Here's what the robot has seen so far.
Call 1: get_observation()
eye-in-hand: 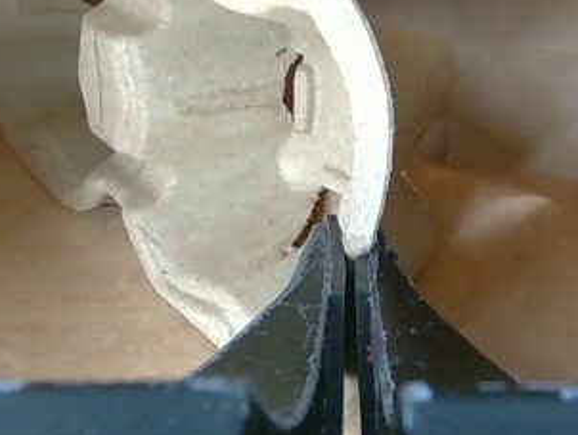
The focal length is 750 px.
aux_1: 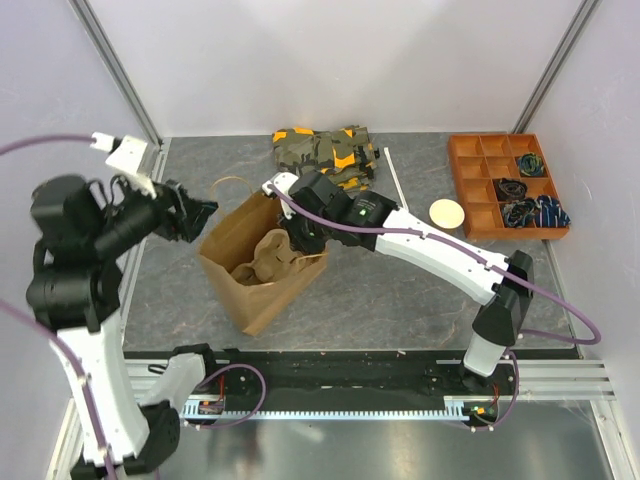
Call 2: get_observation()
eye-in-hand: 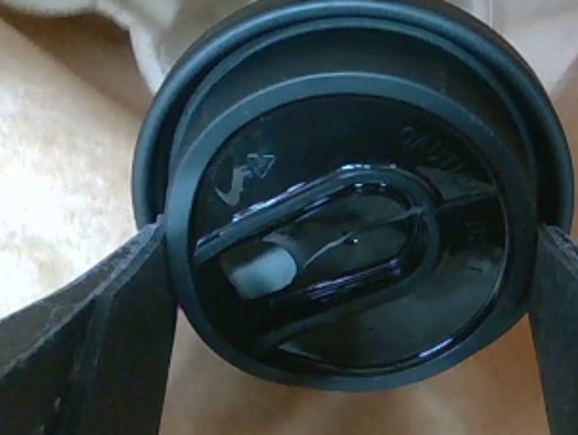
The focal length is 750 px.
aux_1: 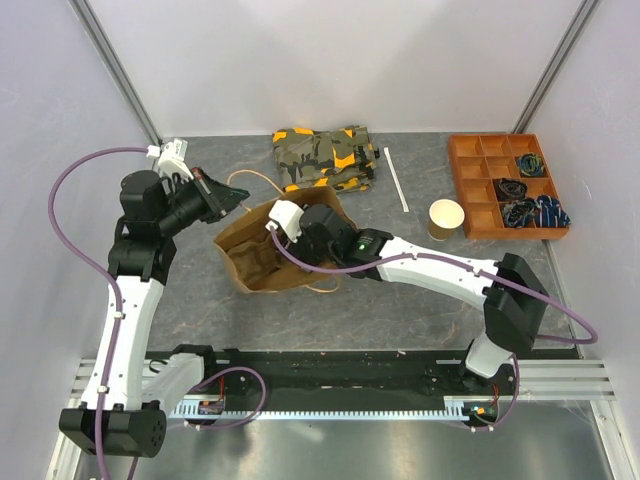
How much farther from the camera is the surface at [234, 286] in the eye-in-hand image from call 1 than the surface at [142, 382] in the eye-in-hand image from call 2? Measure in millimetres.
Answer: 64
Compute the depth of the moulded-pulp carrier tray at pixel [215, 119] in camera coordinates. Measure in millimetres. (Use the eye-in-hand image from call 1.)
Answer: 198
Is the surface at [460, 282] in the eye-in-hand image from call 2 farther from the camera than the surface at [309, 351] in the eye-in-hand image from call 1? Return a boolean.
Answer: True
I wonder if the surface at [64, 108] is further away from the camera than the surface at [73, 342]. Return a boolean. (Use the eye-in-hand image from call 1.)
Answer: True
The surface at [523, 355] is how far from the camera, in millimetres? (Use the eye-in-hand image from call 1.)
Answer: 197
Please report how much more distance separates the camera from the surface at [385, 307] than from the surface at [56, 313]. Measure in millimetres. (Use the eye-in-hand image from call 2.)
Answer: 38
